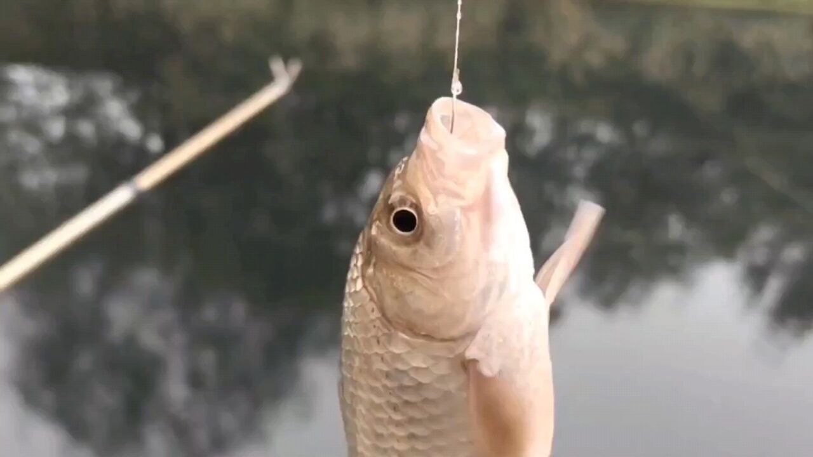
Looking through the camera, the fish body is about 237 mm away.
